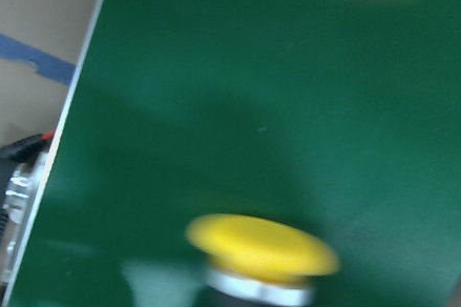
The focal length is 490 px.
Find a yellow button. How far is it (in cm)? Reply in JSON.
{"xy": [259, 251], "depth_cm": 15.6}
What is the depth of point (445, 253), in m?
0.174
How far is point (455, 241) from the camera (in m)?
0.173
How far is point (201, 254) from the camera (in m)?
0.167
